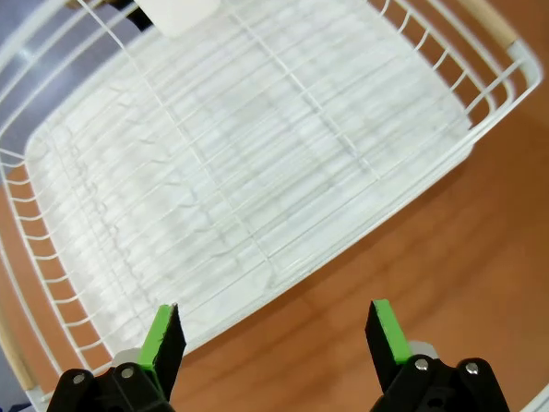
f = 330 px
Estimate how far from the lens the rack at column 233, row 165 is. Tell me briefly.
Measured from the camera, the rack at column 233, row 165 is 308 millimeters away.

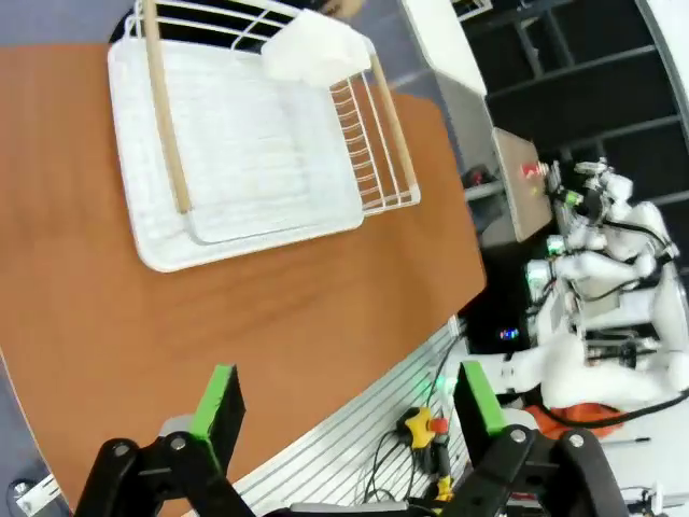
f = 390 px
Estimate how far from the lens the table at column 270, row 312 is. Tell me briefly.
Measured from the camera, the table at column 270, row 312 is 531 millimeters away.

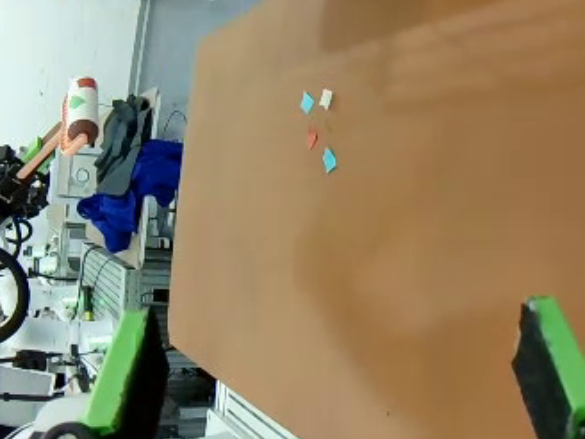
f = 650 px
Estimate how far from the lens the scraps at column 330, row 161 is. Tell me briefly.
Measured from the camera, the scraps at column 330, row 161 is 743 millimeters away.

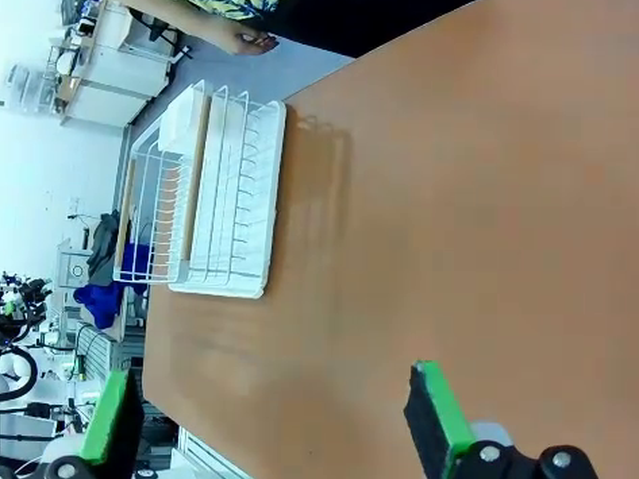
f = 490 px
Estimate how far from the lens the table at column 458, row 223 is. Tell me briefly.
Measured from the camera, the table at column 458, row 223 is 466 millimeters away.

